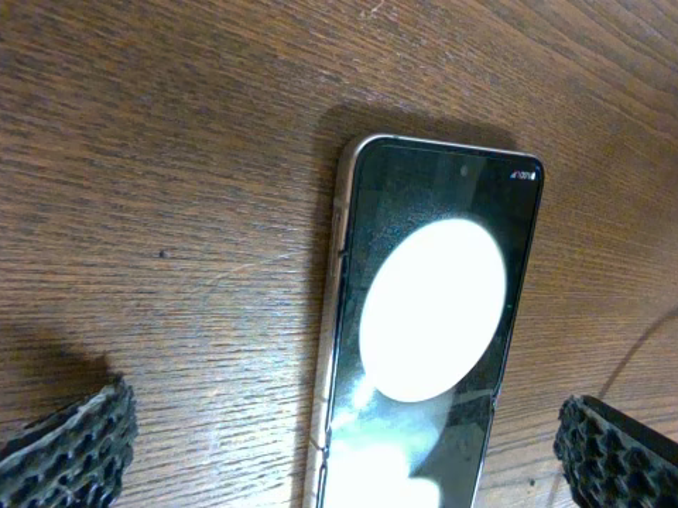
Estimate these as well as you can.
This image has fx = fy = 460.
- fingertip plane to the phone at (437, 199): 4.6 centimeters.
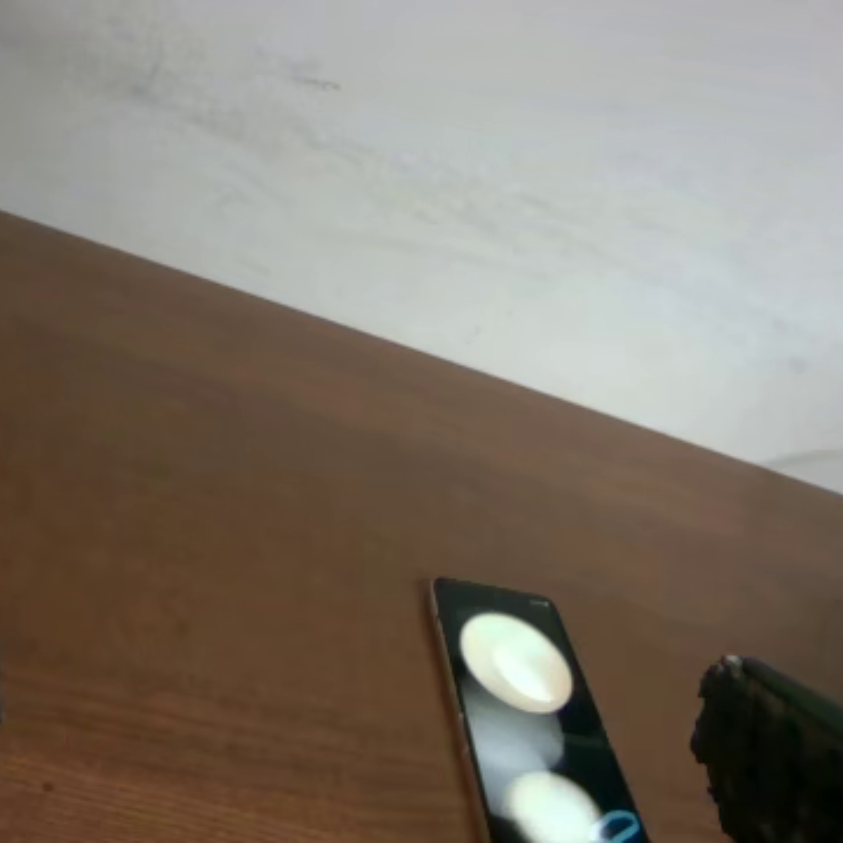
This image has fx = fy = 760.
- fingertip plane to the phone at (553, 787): 13.6 centimeters.
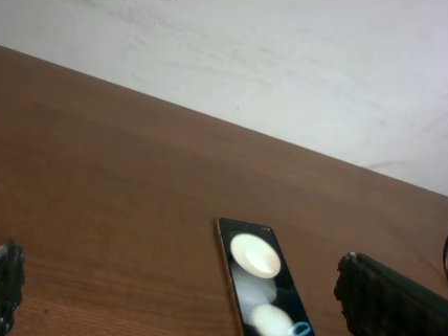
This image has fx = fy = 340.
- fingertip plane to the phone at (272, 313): 13.5 centimeters.
